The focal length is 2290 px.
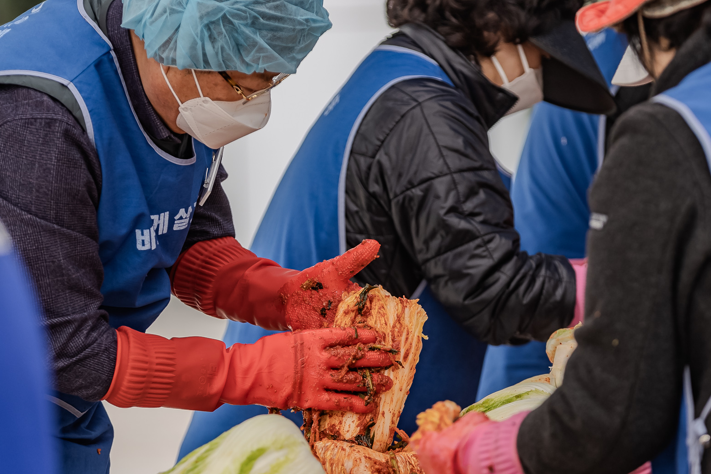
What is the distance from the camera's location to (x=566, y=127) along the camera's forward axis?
7230 millimetres

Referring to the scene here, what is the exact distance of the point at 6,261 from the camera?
99.4 inches

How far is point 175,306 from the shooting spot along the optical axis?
1711 cm

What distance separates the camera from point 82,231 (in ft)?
15.3

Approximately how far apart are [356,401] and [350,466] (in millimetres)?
181

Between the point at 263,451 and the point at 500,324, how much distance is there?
1086mm

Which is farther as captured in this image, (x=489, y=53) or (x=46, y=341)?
(x=489, y=53)

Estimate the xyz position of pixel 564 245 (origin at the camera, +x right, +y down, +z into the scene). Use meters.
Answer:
(0.67, 0.03, 7.31)

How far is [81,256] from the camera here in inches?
181

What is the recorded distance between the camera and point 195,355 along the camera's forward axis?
485 cm

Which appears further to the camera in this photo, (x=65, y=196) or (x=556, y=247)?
(x=556, y=247)

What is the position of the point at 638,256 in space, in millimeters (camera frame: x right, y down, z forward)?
(419, 29, 3408)

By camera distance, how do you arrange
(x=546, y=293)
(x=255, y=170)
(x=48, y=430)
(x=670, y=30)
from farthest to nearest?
(x=255, y=170), (x=546, y=293), (x=670, y=30), (x=48, y=430)

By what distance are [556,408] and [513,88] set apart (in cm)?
260

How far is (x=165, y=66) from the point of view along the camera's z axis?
498 cm

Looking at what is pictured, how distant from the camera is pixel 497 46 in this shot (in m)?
6.01

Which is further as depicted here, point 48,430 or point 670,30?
point 670,30

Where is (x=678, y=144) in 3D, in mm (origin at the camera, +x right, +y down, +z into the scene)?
(474, -136, 3375)

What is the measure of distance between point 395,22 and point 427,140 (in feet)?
3.18

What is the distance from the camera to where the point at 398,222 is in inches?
221

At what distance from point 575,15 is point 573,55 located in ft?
0.69

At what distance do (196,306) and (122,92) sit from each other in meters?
1.30

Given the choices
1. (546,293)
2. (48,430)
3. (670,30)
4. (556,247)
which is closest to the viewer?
(48,430)
